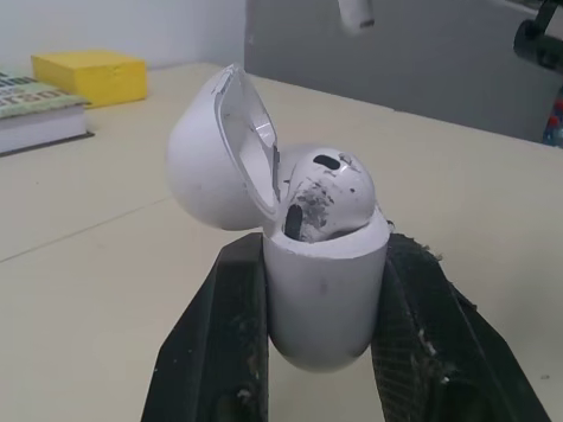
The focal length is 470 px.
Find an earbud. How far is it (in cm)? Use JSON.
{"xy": [331, 190], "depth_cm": 7.1}
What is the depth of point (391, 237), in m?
0.08
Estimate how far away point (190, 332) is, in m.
0.07
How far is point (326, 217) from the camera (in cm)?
7.0
